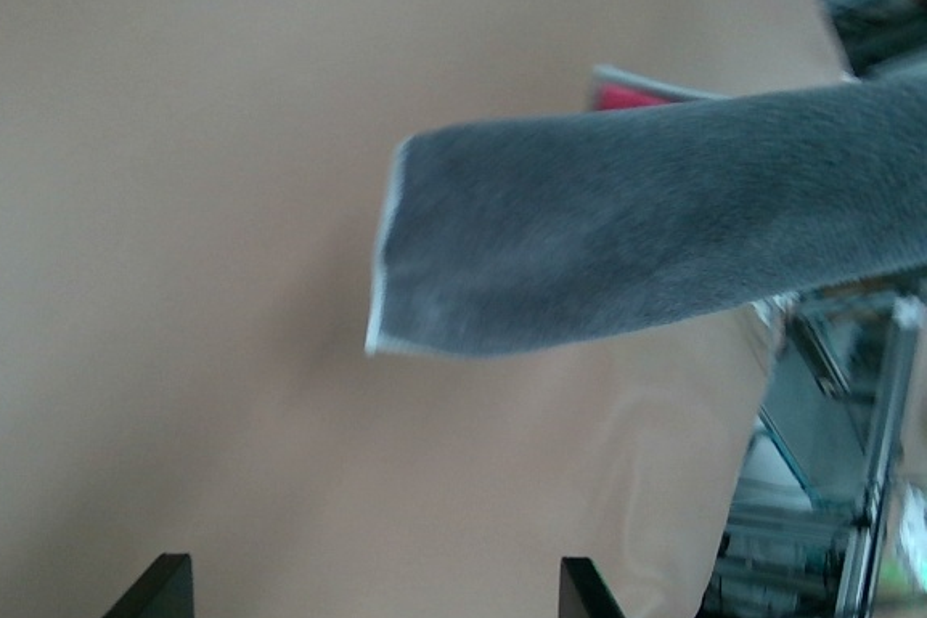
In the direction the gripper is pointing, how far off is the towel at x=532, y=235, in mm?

97 millimetres

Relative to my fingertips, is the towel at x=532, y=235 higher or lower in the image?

higher

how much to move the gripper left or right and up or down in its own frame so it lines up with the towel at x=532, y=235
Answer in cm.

right: 5.7 centimetres and up: 9.4 centimetres

